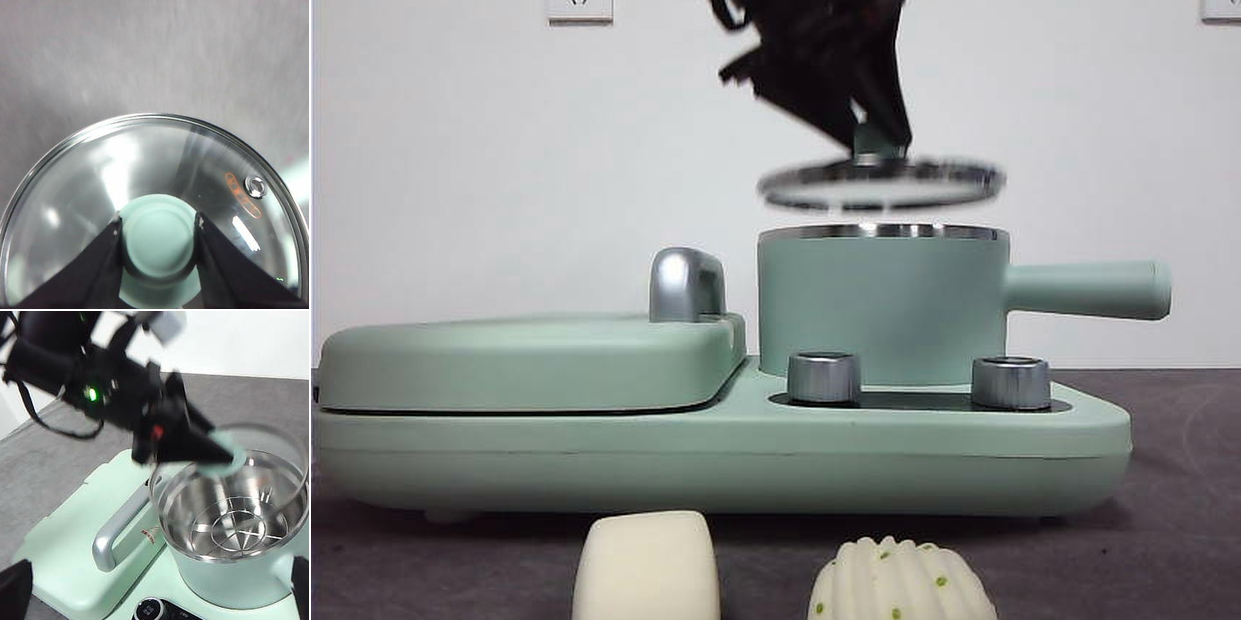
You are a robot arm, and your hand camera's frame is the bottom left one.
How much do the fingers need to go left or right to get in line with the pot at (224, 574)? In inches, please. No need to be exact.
Estimate: 2in to the right.
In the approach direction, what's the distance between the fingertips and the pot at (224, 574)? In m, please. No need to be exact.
Approx. 0.20m.
